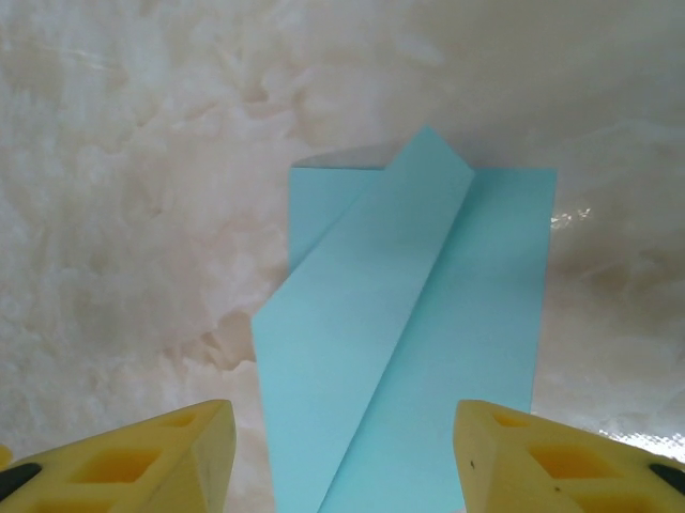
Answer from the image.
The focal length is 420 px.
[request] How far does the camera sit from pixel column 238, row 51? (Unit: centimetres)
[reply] I'd estimate 16.5 cm.
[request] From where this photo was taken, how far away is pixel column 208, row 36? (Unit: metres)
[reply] It's roughly 0.172 m from the lens.
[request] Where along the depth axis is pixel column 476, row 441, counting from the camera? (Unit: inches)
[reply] Depth: 3.1 in.
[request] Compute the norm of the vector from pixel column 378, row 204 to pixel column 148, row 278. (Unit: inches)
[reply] Approximately 5.6 in.
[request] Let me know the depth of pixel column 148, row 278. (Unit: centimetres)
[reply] Pixel column 148, row 278 sits about 22.2 cm away.
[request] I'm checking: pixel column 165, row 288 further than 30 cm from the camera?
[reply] No.
